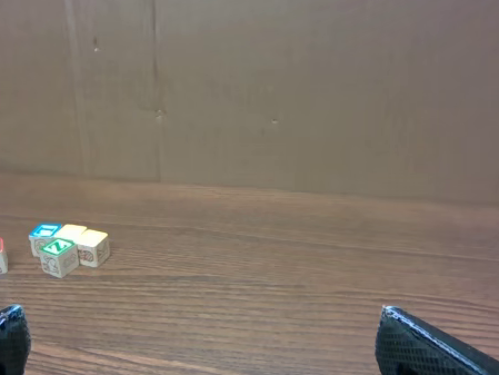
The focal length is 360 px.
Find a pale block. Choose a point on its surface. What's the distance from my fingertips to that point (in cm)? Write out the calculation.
Where the fingertips would meet: at (199, 325), depth ≈ 9.5 cm
Pale block: at (93, 240), depth ≈ 41.8 cm
Ahead = object depth − fingertip depth = 41.8 − 9.5 = 32.3 cm
Right of the fingertips ≈ -12.3 cm
Down from the fingertips ≈ 2.1 cm
Distance = √(ahead² + right² + down²) = √(32.3² + (-12.3)² + 2.1²) = 34.6 cm
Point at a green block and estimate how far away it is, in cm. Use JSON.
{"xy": [56, 248], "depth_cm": 40.2}
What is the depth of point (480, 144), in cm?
52.8
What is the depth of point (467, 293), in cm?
38.3
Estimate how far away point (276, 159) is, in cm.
59.6
